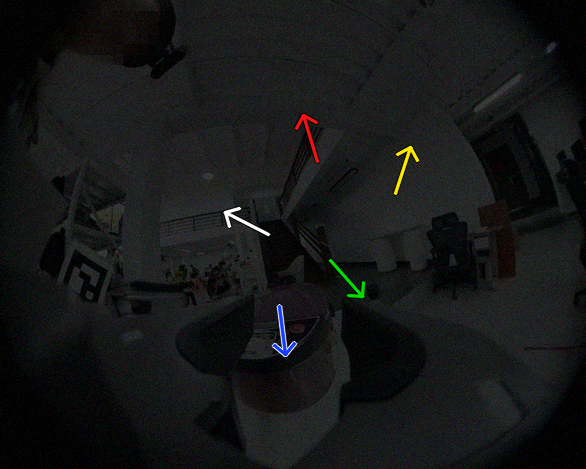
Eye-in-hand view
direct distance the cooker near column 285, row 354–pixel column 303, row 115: 6 ft
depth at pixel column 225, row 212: 21 ft
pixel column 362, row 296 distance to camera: 6 ft
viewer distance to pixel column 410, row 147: 6 ft
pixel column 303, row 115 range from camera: 4 ft
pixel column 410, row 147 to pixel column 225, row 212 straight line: 24 ft
